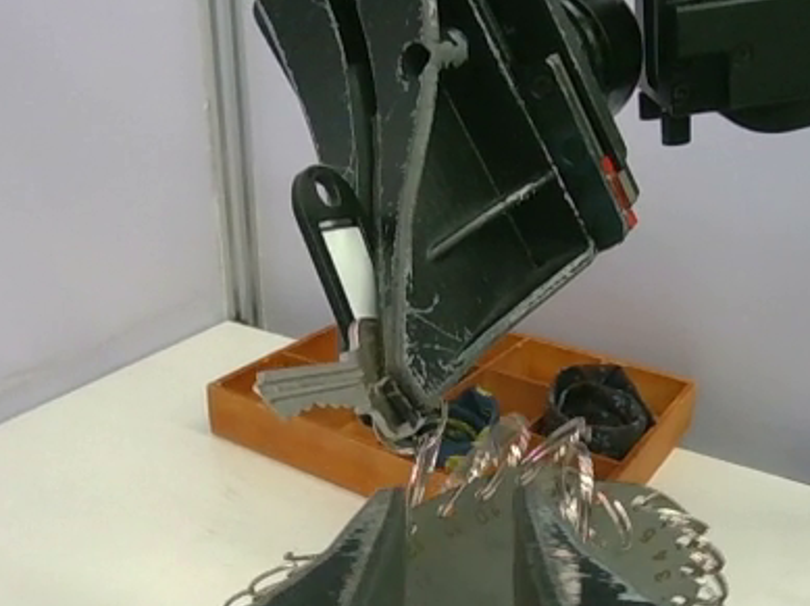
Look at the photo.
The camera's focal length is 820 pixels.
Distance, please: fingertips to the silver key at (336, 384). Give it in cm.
3.1 cm.
